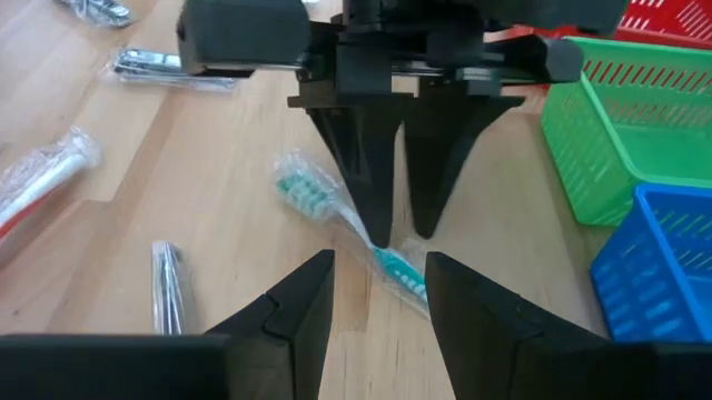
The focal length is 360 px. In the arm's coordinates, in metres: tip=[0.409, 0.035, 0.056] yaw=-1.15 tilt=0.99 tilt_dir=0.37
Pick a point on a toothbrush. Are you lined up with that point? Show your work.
Toothbrush: pixel (307, 195)
Spot straight below the gripper: (364, 332)
Gap right in the picture ≈ -0.031 m
Gap up in the picture ≈ 0.069 m
Picture right, in the arm's axes = (cos(yaw), sin(yaw)) = (cos(-1.15), sin(-1.15)) = (0.408, -0.913)
Picture up, in the arm's axes = (-sin(yaw), cos(yaw)) = (0.913, 0.408)
Move = gap right * picture right + gap up * picture up = -0.031 * (0.408, -0.913) + 0.069 * (0.913, 0.408) = (0.050, 0.056) m
Target = tip + move = (0.409, 0.035) + (0.050, 0.056) = (0.459, 0.091) m
Distance to move = sqrt(0.050^2 + 0.056^2) = 0.075 m
Lined up (within 0.02 m)? 0.075 >= 0.02, so no
